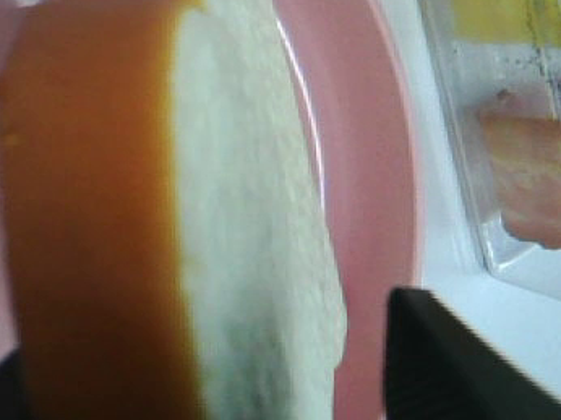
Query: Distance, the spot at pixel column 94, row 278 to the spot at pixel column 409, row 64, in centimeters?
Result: 20.3 centimeters.
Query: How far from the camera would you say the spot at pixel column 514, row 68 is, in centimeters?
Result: 24.1 centimeters.
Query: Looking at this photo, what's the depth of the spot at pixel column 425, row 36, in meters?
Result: 0.261 meters.
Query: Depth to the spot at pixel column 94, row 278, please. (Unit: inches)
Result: 2.8 inches.
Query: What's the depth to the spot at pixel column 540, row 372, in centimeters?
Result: 31.8 centimeters.
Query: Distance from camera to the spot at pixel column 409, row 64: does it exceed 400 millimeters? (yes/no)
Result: No.
